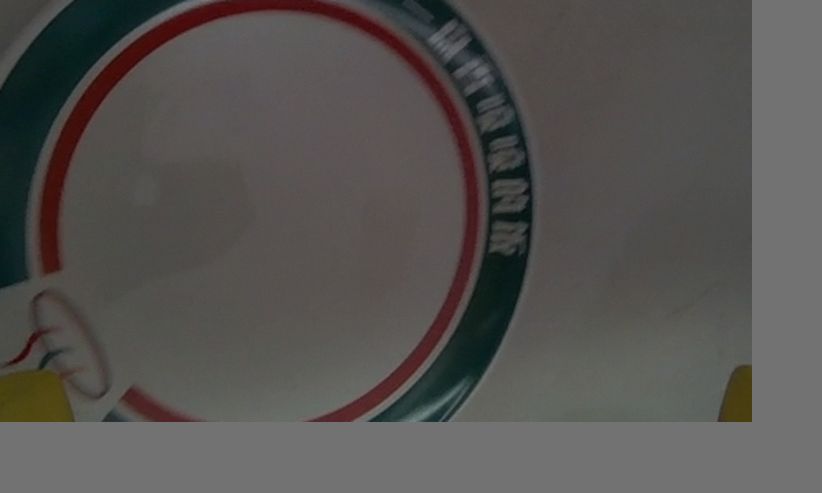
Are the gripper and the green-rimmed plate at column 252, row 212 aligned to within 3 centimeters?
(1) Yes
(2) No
2
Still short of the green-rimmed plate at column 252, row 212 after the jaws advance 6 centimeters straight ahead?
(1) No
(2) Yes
2
